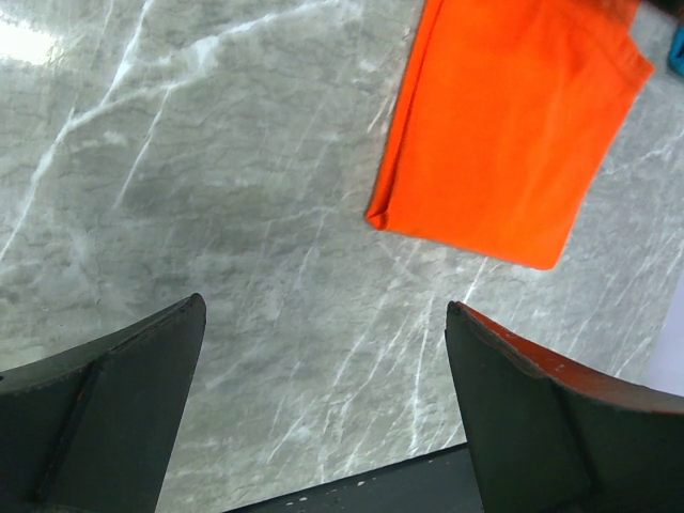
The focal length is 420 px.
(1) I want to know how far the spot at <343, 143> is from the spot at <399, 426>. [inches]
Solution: about 9.0 inches
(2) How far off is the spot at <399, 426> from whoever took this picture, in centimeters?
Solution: about 33.8 centimeters
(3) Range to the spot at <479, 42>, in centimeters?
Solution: about 26.3 centimeters
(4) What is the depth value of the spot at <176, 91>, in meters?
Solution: about 0.188 meters
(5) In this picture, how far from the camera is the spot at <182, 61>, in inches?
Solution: about 7.3 inches
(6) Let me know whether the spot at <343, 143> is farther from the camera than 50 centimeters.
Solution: no
